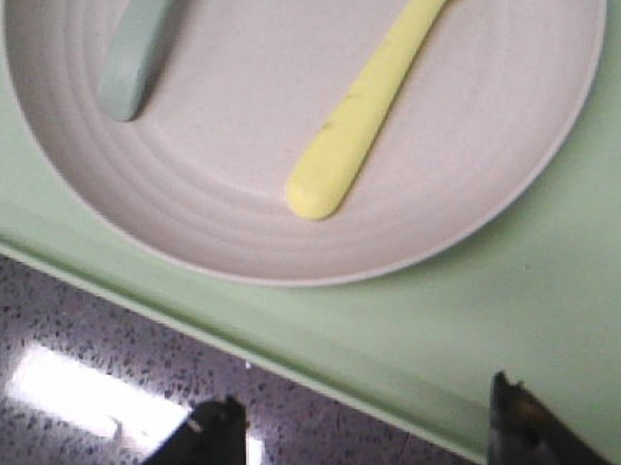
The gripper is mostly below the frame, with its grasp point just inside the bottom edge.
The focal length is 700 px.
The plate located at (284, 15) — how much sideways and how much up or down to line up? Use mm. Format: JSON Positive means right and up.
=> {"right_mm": -32, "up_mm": 61}
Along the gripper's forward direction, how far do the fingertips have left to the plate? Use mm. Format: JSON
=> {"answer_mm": 212}
